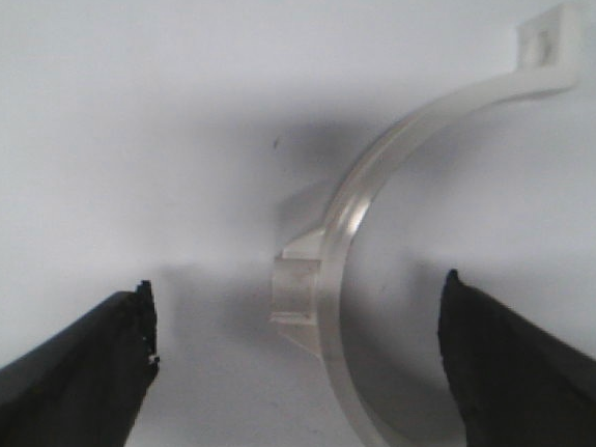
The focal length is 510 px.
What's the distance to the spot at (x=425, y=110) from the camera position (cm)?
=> 15.1 centimeters.
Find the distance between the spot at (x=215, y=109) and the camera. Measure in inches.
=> 5.7 inches.
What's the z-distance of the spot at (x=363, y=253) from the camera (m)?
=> 0.154 meters.
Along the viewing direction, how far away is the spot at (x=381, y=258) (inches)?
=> 6.1 inches.
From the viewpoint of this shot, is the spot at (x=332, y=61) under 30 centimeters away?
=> Yep.
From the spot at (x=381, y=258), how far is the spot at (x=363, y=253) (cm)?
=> 0.6 centimeters.
